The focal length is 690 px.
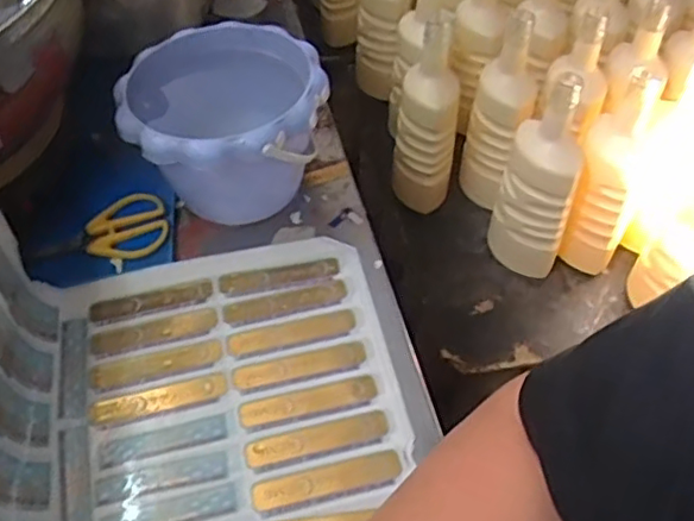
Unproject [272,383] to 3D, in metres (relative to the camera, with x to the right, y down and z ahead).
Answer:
(-0.052, 0.086, 0.480)

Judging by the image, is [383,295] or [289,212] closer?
[383,295]

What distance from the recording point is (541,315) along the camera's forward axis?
81.3cm

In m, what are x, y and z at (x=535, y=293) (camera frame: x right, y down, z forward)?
(0.229, 0.040, 0.833)

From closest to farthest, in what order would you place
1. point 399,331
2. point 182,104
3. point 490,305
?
point 399,331 → point 182,104 → point 490,305

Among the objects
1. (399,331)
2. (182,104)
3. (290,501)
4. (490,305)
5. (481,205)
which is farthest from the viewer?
(481,205)

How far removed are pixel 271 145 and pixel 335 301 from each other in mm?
127

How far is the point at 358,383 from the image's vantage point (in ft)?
1.560

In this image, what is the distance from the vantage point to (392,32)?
3.232 feet

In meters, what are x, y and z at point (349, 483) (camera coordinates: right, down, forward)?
(0.002, 0.141, 0.433)

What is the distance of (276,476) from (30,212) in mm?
298

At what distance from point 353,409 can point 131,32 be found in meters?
0.455

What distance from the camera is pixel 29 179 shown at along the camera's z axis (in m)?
0.563

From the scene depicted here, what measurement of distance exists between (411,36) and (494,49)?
115mm

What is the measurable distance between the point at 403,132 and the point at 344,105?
14.96 inches

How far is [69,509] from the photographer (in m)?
0.428

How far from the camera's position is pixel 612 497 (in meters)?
0.285

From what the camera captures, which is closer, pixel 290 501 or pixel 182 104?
pixel 290 501

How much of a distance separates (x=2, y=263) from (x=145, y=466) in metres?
0.171

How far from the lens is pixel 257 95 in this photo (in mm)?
604

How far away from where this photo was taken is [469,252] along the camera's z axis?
0.875 m

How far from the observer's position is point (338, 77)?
46.41 inches
